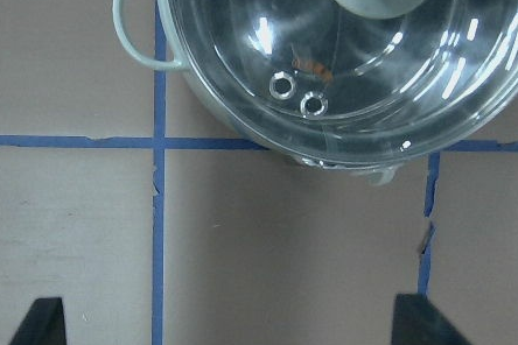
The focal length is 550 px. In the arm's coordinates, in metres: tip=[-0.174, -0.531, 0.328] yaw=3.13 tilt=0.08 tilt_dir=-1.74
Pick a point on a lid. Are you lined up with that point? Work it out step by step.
Lid: pixel (361, 32)
Where the gripper would land: (205, 177)
Offset right in the picture ≈ 0.119 m
Offset up in the picture ≈ 0.115 m
Picture right, in the arm's axes = (cos(yaw), sin(yaw)) = (cos(3.13), sin(3.13)) = (-1.000, 0.012)
Picture up, in the arm's axes = (-sin(yaw), cos(yaw)) = (-0.012, -1.000)
Move = offset right × picture right + offset up × picture up = 0.119 × (-1.000, 0.012) + 0.115 × (-0.012, -1.000) = (-0.120, -0.114) m
Target = tip + move = (-0.174, -0.531) + (-0.120, -0.114) = (-0.294, -0.645) m
Distance to move = √((-0.120)² + (-0.114)²) = 0.166 m
Lined up (within 0.02 m)? 0.166 ≥ 0.02, so no
